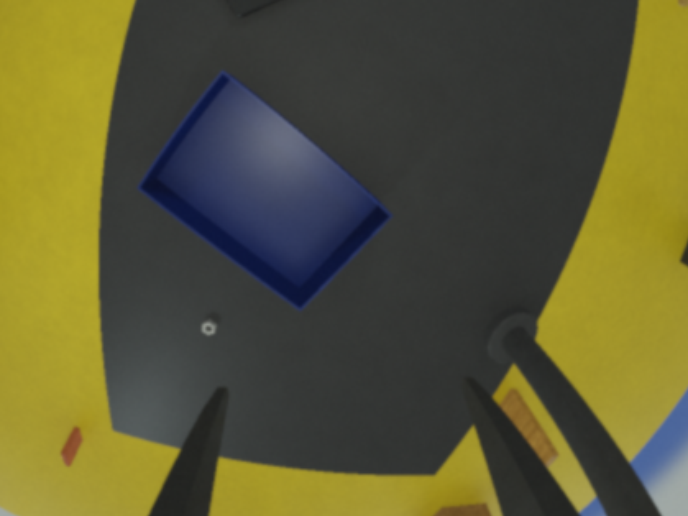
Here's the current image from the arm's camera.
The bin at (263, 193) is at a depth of 0.388 m.
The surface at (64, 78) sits 1.006 m from the camera.
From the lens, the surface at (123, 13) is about 0.962 m away.
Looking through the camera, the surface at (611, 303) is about 1.793 m away.
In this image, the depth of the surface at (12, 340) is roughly 1.399 m.
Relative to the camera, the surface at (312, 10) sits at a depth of 0.320 m.
